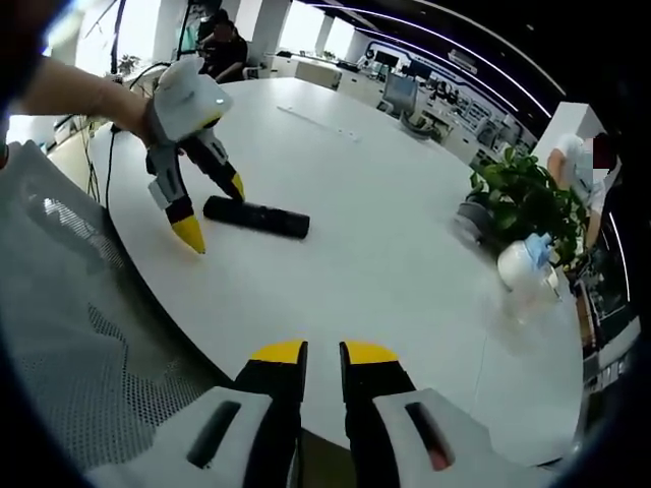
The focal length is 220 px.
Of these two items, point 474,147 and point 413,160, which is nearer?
point 413,160

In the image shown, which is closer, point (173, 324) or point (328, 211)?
point (173, 324)

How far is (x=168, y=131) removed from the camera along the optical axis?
0.447 ft

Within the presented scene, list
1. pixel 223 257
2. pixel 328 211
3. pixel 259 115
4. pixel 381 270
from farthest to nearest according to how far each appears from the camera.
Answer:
pixel 259 115
pixel 328 211
pixel 381 270
pixel 223 257

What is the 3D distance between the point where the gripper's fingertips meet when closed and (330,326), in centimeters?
10.8

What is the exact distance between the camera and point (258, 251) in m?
0.263

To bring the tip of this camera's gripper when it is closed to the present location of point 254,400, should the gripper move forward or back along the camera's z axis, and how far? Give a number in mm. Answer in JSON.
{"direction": "back", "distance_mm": 70}

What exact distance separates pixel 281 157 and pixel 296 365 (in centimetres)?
40.1

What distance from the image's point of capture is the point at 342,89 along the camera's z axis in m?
2.297

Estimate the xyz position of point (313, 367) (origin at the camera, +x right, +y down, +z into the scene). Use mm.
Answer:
(-10, 128, 196)

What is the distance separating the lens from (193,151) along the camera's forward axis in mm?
210

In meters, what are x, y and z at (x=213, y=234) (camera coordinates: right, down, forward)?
(-0.147, -0.013, 0.259)

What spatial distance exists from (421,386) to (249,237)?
0.295 m

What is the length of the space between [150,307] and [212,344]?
0.090m

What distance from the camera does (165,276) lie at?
20.4 cm

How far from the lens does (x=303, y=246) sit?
0.286 m

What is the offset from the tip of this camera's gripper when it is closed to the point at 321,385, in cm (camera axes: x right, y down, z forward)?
(-1.3, 9.0, 5.8)

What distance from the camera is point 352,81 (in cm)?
216.7

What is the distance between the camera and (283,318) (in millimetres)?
220

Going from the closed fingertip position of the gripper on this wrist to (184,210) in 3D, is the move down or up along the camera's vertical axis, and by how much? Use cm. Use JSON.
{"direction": "up", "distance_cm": 9.1}

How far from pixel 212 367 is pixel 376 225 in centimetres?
31.4

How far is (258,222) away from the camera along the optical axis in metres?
0.277

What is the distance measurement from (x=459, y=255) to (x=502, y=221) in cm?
14.8

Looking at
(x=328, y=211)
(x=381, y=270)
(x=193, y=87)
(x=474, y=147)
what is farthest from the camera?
(x=474, y=147)

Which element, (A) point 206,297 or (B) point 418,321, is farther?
(B) point 418,321

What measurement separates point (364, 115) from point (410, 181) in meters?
0.478

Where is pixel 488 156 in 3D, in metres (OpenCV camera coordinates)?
(2.065, -1.107, 1.926)
